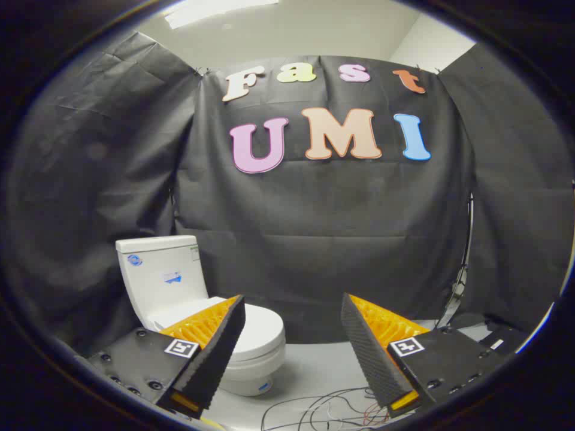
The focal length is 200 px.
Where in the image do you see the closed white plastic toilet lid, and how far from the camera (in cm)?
(260, 329), 45.0 cm

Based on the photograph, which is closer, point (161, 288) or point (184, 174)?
point (161, 288)

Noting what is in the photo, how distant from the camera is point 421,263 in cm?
72.6

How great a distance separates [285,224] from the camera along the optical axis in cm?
83.1

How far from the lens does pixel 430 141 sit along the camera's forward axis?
715 mm

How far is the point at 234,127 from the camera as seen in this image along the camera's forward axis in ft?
2.95

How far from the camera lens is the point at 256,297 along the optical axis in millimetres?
865

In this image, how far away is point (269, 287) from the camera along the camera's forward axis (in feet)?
2.79

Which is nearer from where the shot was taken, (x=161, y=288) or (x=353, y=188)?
(x=161, y=288)

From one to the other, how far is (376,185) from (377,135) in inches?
10.93

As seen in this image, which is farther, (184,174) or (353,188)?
(184,174)

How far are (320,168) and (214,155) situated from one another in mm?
546

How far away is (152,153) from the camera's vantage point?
0.76 meters

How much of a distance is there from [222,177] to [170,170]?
314 mm

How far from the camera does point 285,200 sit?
2.732 ft

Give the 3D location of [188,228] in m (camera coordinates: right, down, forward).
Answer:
(-0.515, 0.075, 0.932)

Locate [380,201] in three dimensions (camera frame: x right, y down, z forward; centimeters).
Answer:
(38.9, -7.1, 75.7)

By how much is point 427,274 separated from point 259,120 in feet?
3.91
